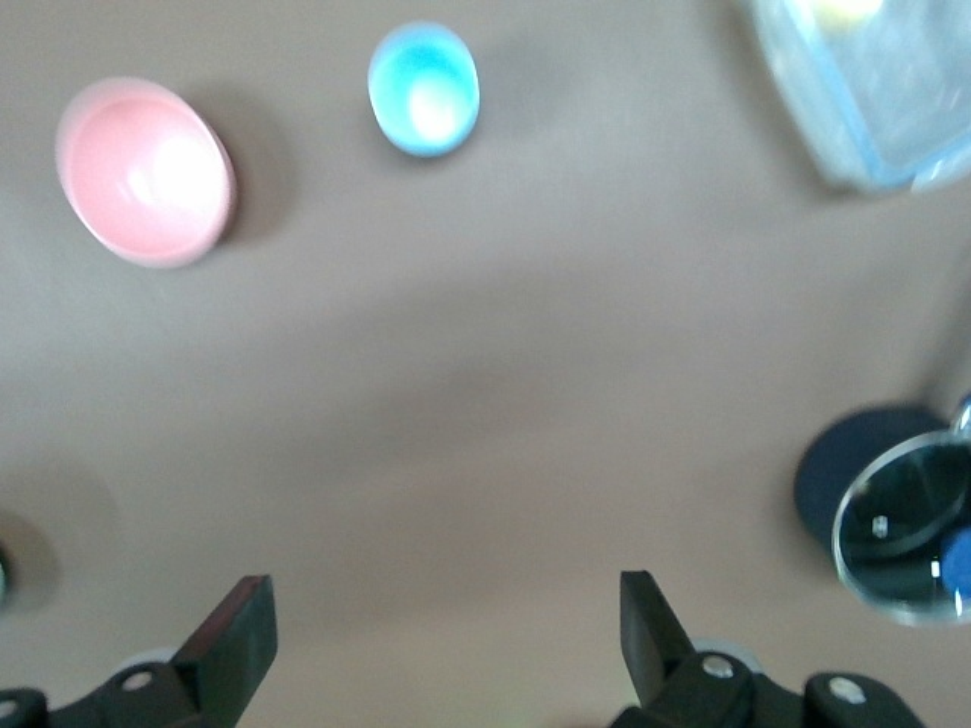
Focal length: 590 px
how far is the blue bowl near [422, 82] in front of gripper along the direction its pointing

13.3 inches

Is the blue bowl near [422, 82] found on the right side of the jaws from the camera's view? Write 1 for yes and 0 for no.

0

